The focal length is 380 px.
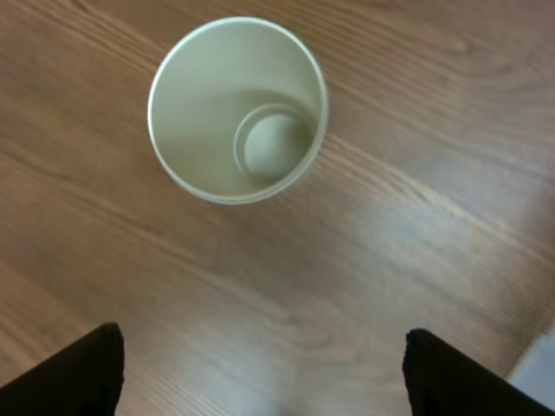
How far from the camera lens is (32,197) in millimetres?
389

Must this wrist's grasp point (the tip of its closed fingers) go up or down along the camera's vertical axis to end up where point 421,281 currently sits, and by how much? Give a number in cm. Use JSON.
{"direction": "down", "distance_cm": 3.1}

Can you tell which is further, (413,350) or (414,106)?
(414,106)

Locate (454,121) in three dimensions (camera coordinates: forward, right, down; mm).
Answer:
(326, 152, -74)

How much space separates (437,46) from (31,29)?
1.325 feet

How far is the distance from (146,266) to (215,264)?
72mm

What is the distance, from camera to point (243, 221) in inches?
13.98

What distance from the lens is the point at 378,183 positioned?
33.6 centimetres

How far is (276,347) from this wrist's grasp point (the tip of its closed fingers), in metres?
0.275

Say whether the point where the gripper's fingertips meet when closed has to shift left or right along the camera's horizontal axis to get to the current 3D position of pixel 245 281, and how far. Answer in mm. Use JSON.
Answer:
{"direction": "left", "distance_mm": 27}

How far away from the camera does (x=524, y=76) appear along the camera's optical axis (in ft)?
1.041

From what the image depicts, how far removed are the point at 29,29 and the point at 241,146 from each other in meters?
0.269

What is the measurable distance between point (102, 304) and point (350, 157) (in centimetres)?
28.8

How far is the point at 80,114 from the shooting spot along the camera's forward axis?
37.8 centimetres

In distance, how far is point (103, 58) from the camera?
37.3 centimetres

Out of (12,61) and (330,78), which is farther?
(12,61)

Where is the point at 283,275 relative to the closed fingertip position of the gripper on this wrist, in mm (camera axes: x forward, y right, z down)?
(255, 9, 29)

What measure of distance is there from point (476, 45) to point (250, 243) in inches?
10.32

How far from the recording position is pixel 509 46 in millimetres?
318

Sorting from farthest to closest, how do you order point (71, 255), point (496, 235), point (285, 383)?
point (71, 255)
point (285, 383)
point (496, 235)

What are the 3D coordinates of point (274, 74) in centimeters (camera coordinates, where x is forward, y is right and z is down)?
(25.3, -0.2, -9.0)

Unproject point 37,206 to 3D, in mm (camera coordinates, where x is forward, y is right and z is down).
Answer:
(388, -254, -2)

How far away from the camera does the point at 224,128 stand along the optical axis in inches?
10.58

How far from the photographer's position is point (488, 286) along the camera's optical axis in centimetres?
32.4

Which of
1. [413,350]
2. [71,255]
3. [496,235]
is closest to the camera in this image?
[413,350]

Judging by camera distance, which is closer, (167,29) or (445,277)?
(445,277)

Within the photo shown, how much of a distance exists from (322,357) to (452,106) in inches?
9.89
